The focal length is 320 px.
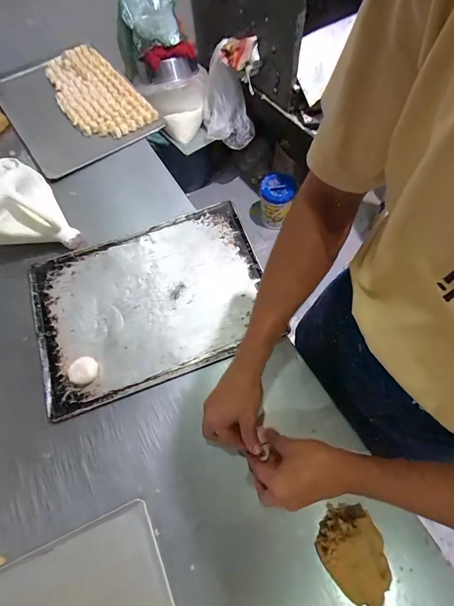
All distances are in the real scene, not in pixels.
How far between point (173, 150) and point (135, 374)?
126.7 cm

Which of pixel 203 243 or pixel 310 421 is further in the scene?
pixel 203 243

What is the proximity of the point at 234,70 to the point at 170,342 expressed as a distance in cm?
119.1

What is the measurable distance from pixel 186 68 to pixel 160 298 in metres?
1.383

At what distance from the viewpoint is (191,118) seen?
58.68 inches

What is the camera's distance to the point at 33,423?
592 mm

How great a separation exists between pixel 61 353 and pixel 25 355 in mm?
76

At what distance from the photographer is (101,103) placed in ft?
2.997

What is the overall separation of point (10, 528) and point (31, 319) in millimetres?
361

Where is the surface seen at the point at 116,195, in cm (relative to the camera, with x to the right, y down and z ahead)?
(-27.6, -26.8, 81.1)

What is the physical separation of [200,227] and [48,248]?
1.137 feet

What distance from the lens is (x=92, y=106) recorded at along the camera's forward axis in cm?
94.4

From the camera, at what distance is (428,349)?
0.322 m

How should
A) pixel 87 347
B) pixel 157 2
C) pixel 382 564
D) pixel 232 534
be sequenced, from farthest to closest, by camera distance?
pixel 157 2 > pixel 87 347 > pixel 232 534 > pixel 382 564

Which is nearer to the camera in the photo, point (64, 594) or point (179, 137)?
point (64, 594)

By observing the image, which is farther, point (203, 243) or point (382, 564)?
point (203, 243)

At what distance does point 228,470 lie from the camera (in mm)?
547

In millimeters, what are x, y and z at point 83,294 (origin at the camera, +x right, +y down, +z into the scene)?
(-302, -18, 685)

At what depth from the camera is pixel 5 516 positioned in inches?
21.23

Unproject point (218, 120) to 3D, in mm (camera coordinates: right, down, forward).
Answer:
(-40, -862, 1523)

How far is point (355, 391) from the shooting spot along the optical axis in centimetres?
56.5

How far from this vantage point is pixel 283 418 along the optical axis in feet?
1.844

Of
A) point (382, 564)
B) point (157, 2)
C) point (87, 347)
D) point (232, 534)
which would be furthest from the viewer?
point (157, 2)
